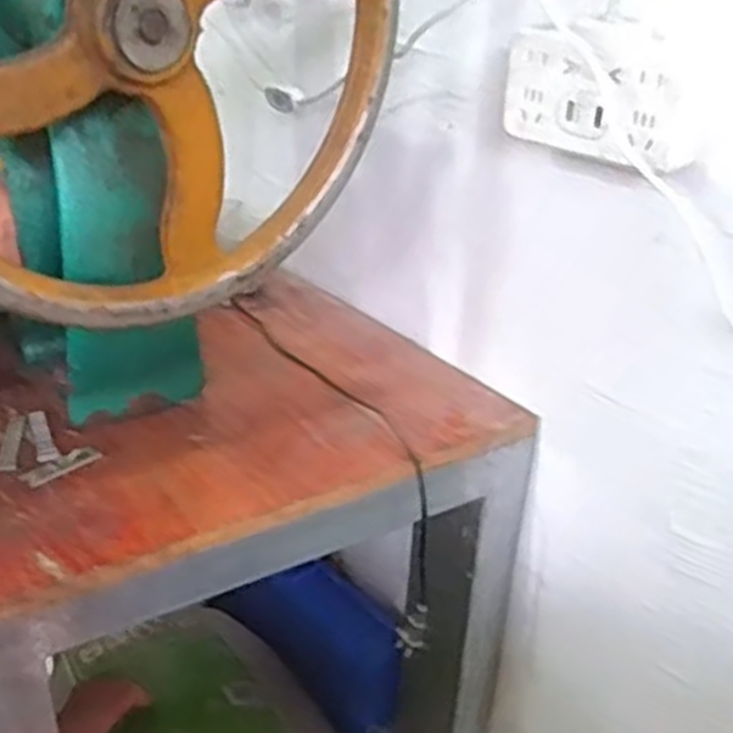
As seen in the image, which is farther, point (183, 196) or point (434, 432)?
point (434, 432)

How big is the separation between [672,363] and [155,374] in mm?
411

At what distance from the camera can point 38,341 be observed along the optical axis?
2.854ft

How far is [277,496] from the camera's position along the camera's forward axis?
2.349ft

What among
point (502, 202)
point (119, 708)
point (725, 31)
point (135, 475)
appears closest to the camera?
point (725, 31)

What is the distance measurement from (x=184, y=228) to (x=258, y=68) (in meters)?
0.475

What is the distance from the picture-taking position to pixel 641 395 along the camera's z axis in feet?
2.499

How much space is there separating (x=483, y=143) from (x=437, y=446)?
0.258m

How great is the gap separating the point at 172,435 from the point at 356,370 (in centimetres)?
20.5

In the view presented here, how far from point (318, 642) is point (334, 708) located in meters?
0.094

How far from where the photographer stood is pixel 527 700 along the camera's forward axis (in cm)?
97.6

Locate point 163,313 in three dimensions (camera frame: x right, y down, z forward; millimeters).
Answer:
(-150, -37, 709)

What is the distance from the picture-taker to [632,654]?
835 millimetres

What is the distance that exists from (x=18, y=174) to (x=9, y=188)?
0.045ft

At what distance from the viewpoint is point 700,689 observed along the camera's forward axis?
775mm

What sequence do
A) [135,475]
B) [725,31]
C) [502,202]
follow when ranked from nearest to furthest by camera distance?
[725,31], [135,475], [502,202]

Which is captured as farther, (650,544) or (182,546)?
(650,544)

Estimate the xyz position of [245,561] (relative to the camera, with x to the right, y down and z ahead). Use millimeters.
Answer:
(-91, 147, 702)

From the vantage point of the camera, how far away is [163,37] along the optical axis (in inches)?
24.34

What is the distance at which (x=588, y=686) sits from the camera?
891 millimetres

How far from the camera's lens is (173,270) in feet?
2.322

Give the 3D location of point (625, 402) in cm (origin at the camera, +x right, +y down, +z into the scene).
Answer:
(20.3, 3.1, 77.6)

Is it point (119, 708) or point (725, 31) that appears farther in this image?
point (119, 708)
